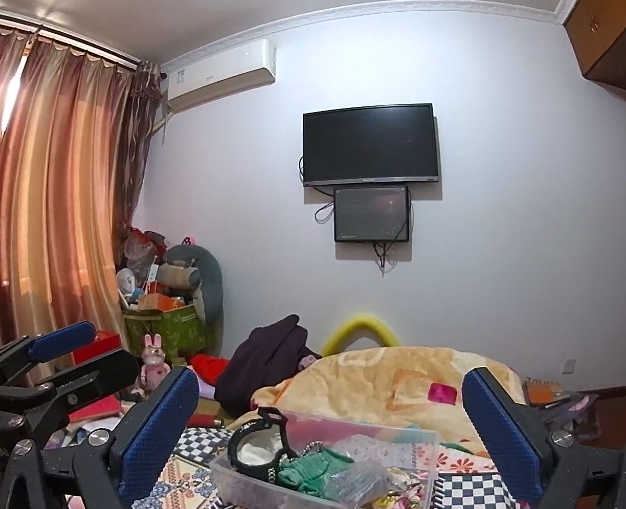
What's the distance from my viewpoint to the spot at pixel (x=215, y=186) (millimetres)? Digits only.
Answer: 2005
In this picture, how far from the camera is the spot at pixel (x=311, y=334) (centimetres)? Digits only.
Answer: 183.0
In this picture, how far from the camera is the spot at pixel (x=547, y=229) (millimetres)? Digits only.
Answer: 1375
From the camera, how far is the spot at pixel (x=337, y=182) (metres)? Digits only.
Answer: 1.672
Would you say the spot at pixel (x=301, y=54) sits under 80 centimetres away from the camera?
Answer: no
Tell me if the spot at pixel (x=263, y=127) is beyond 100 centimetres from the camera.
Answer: yes
